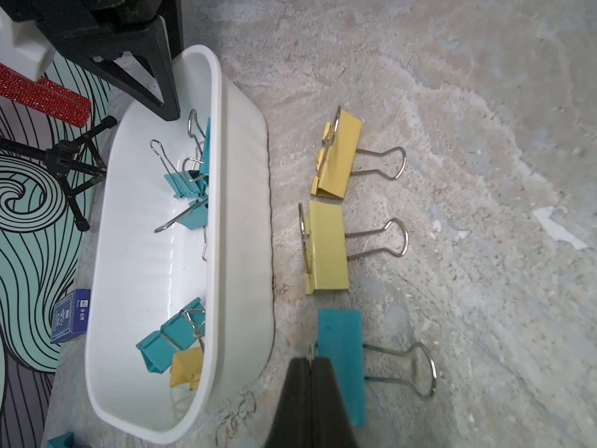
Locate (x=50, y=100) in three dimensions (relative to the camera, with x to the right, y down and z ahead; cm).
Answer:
(-29.5, -13.8, 31.6)

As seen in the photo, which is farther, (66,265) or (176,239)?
(66,265)

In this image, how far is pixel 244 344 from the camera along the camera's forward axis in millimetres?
147

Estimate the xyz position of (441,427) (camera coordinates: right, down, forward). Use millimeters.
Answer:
(70, 92, 117)

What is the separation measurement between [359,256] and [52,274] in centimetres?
57.3

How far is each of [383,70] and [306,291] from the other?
5.85 inches

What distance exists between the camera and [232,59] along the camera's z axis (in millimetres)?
278

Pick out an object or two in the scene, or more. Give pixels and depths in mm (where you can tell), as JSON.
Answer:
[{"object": "storage box", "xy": [242, 174], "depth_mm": 172}, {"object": "teal clip", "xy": [342, 348]}]

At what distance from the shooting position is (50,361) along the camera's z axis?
45.2 cm

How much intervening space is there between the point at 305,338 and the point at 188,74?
0.215 meters

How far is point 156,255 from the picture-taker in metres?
0.263

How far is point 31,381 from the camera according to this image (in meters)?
0.434

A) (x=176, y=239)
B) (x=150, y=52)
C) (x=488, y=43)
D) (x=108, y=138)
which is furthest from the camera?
(x=108, y=138)

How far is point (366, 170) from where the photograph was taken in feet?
0.533

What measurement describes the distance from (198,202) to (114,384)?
15.2 cm

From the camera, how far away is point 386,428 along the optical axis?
13.0 centimetres

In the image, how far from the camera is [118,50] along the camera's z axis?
16.8 centimetres

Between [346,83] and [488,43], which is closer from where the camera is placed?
[488,43]
